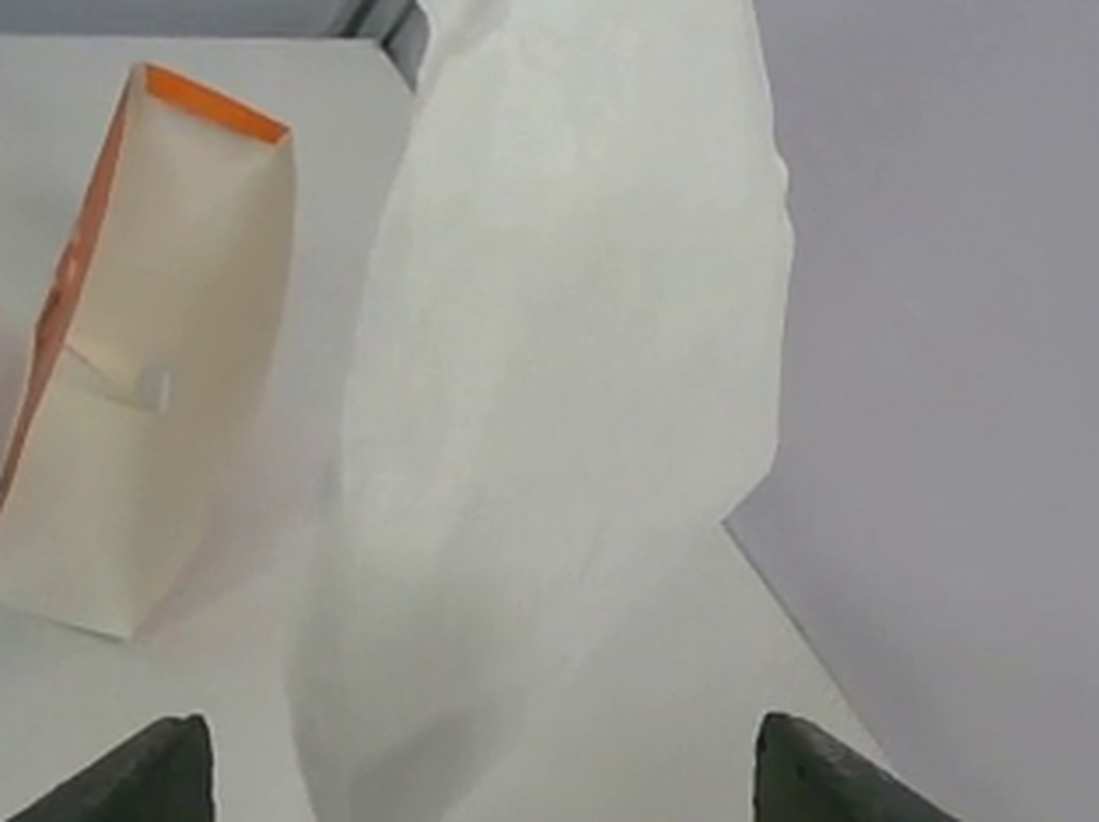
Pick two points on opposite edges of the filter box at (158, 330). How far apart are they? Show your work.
True span ~ 17.6 cm
Opposite edges: (72, 624), (227, 97)
Span in pixels = sqrt((227 - 72)**2 + (624 - 97)**2) = 549 px
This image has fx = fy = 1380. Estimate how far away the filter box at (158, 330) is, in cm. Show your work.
Depth = focal length * true span / span in pixels = 1380 * 17.6 / 549 = 44.2 cm
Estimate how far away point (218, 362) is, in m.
0.433
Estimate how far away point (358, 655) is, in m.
0.188
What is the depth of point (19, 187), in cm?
55.4
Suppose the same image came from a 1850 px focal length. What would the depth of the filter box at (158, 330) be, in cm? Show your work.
Depth = focal length * true span / span in pixels = 1850 * 17.6 / 549 = 59.3 cm
